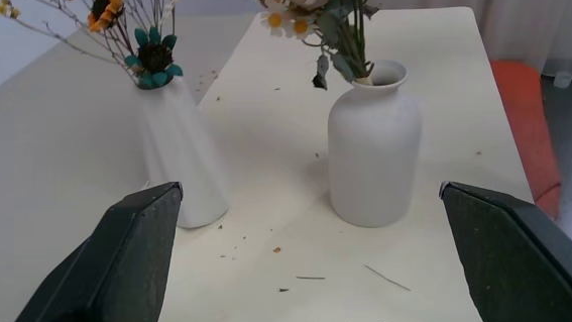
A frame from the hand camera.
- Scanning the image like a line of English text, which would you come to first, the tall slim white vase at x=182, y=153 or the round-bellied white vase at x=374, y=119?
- The tall slim white vase
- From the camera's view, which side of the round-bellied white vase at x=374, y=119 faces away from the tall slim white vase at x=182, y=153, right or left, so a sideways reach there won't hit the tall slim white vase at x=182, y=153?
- Right
